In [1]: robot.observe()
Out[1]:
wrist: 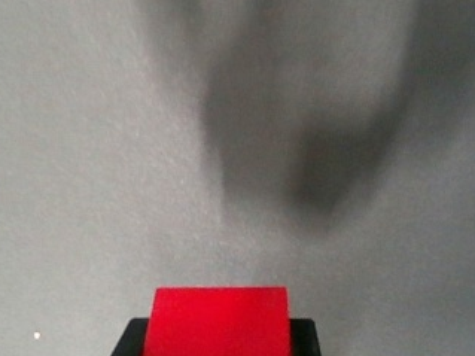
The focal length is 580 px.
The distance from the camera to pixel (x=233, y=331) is 14.2cm.
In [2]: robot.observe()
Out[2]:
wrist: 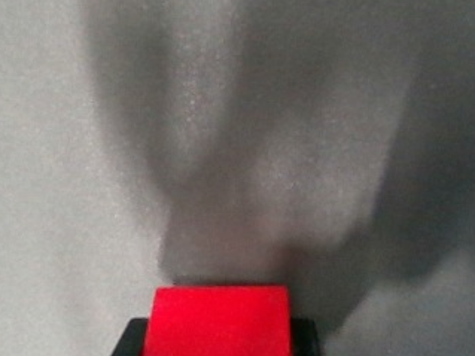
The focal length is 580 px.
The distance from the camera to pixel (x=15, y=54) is 12.5cm.
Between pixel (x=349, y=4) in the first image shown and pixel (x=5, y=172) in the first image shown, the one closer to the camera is pixel (x=349, y=4) in the first image shown.
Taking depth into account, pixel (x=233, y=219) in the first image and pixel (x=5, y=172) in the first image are 7.5cm apart.
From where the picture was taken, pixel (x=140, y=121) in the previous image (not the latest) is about 16.9cm away.
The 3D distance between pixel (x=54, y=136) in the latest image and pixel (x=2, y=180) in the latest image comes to 2.3cm.
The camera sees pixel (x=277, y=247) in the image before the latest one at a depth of 19.5cm.
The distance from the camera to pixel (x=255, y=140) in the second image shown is 12.8cm.
